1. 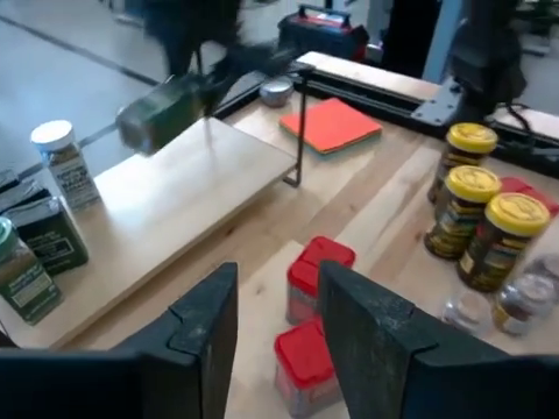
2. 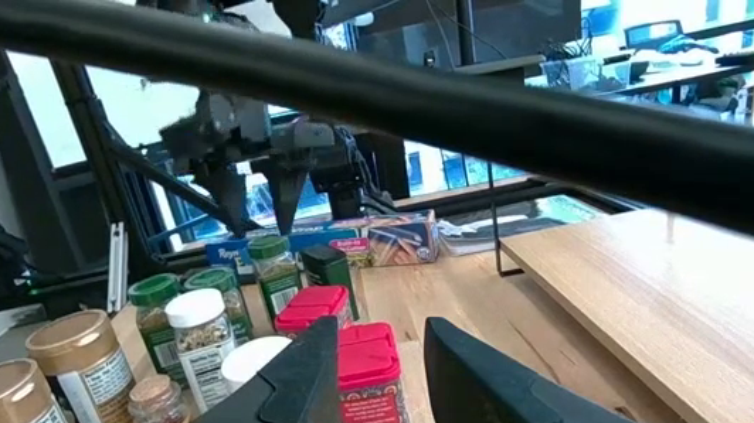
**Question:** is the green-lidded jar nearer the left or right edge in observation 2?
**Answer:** left

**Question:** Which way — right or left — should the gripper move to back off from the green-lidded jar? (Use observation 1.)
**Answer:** right

